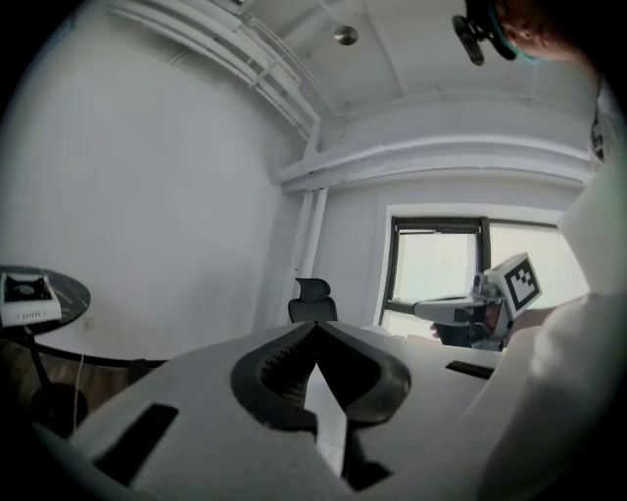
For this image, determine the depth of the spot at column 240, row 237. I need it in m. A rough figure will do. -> about 1.38 m
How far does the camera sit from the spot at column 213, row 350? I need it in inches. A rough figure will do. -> about 2 in
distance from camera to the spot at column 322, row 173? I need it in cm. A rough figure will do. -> about 140 cm
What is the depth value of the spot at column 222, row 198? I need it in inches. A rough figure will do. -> about 48 in
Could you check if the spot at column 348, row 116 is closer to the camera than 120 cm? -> no
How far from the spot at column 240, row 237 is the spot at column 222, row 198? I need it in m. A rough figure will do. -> about 0.41 m
